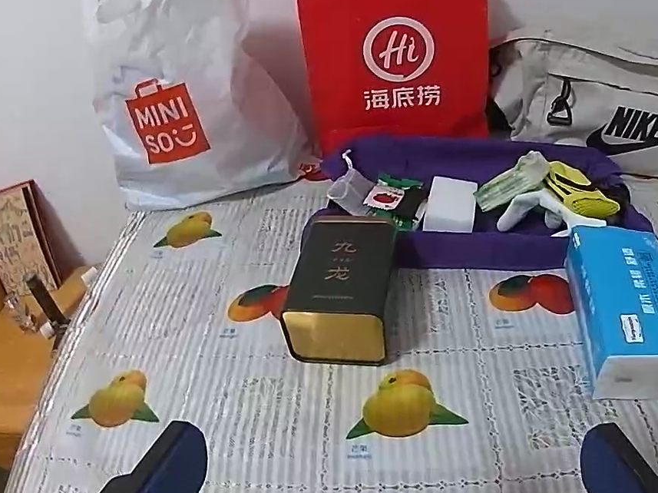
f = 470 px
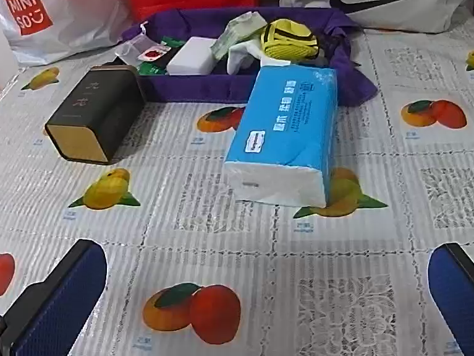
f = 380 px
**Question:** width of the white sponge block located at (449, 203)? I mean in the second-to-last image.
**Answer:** 5.1 cm

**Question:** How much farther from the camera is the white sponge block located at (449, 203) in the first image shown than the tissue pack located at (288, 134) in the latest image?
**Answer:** 13.3 cm

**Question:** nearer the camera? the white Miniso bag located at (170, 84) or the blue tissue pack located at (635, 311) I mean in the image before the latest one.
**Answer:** the blue tissue pack

